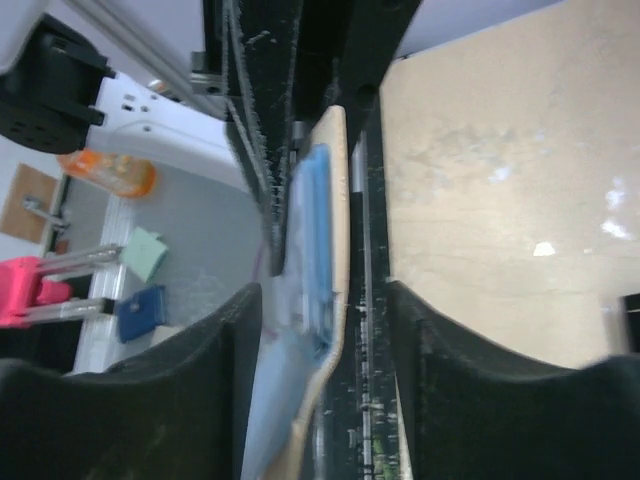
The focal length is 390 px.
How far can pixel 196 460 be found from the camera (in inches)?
2.93

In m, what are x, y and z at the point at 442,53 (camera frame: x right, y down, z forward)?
(0.173, -0.287, 0.582)

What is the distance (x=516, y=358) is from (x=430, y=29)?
62.9 cm

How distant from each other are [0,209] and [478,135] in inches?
105.98

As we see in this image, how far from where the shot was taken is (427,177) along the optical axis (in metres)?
0.532

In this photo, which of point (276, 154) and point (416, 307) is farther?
point (276, 154)

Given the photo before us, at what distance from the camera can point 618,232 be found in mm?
409

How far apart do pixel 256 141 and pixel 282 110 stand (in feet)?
0.049

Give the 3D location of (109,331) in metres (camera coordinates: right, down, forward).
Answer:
(-0.408, 0.162, 0.731)

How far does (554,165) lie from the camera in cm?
46.0

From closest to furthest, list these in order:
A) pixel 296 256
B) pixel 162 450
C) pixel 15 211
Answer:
pixel 162 450
pixel 296 256
pixel 15 211

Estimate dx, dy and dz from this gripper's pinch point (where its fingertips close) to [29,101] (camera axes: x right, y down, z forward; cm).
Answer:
(-23.6, -13.0, 16.0)

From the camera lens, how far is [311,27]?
122 mm

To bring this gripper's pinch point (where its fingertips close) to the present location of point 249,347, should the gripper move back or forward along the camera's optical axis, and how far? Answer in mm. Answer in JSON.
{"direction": "back", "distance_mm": 35}

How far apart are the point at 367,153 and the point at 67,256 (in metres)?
0.668

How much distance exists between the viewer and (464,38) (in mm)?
573

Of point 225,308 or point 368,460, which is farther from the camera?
point 368,460

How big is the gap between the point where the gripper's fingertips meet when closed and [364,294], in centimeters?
38.1

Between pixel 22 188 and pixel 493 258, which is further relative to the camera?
pixel 22 188

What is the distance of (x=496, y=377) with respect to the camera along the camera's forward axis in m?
0.055

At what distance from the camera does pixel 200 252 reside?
0.680 m

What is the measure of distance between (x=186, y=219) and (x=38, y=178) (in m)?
2.331

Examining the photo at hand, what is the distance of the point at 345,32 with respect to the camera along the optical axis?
120mm

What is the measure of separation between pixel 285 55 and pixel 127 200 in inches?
32.33

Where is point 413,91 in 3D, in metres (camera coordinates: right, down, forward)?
(0.130, -0.230, 0.586)

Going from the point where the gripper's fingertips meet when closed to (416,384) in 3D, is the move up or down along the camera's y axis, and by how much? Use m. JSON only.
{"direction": "down", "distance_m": 0.018}

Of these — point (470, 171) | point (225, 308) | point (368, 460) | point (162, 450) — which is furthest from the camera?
point (470, 171)
